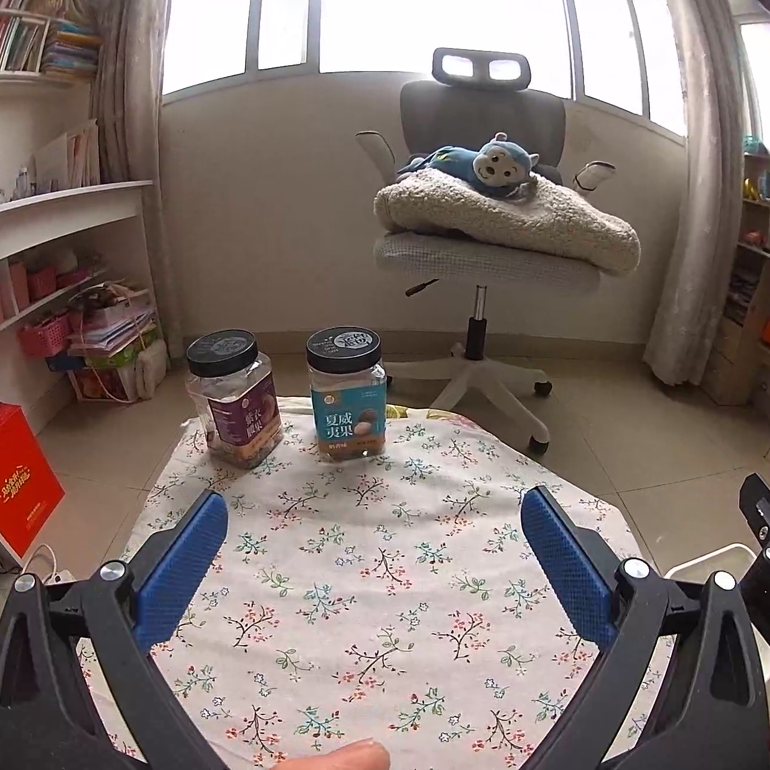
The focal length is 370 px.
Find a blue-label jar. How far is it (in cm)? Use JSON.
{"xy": [344, 356], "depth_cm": 41.9}
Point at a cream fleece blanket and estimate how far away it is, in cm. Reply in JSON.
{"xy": [548, 220], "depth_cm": 56.0}
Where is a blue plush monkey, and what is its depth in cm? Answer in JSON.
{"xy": [499, 169], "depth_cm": 58.6}
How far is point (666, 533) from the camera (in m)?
0.61
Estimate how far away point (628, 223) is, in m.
1.08
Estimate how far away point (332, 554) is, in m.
0.36
